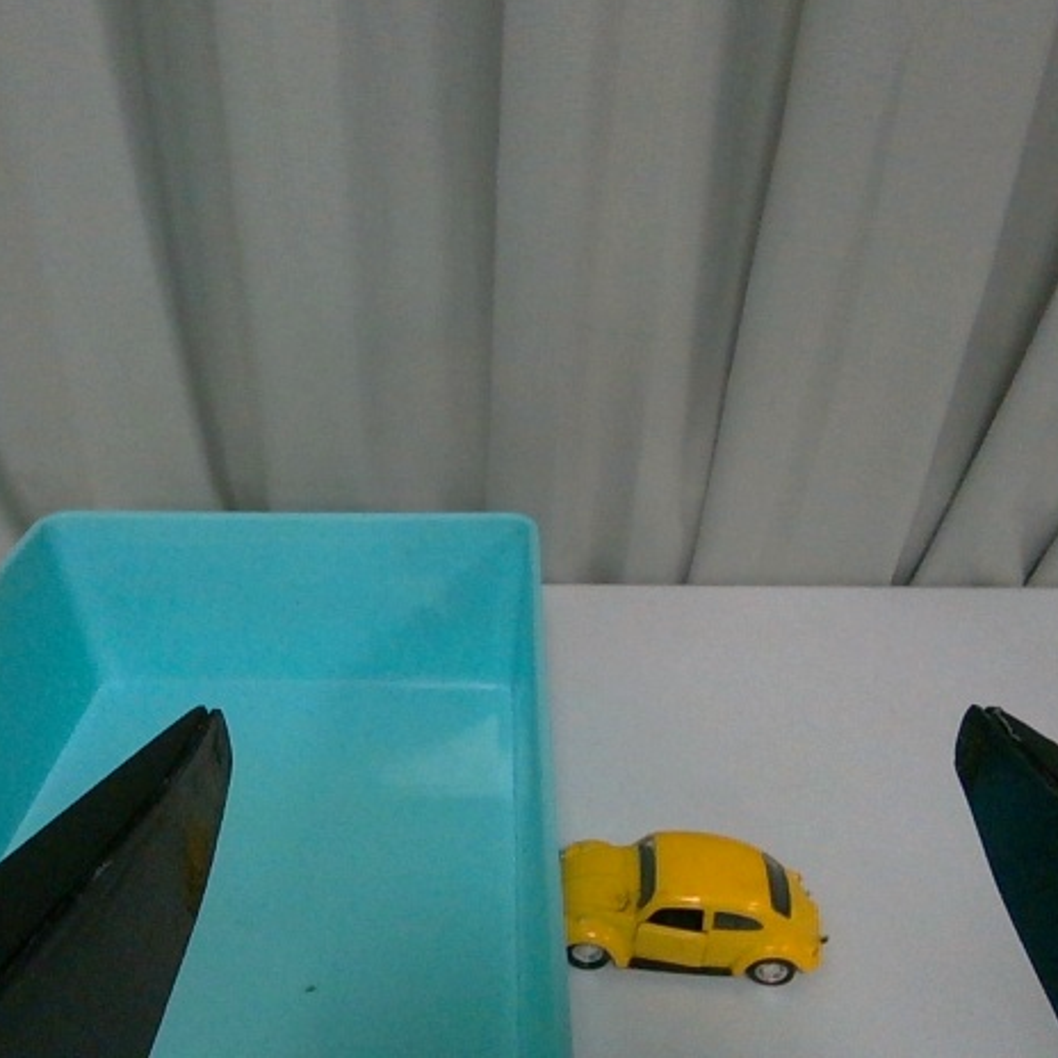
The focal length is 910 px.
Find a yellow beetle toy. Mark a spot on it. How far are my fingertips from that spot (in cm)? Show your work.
Where the fingertips would meet: pixel (578, 715), depth ≈ 10.2 cm
Yellow beetle toy: pixel (692, 904), depth ≈ 33.6 cm
Ahead = object depth − fingertip depth = 33.6 − 10.2 = 23.4 cm
Right of the fingertips ≈ 6.3 cm
Down from the fingertips ≈ 12.0 cm
Straight-line distance = √(ahead² + right² + down²) = √(23.4² + 6.3² + 12.0²) = 27.0 cm
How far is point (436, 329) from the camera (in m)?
0.478
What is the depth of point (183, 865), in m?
0.088
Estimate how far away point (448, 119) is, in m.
0.423
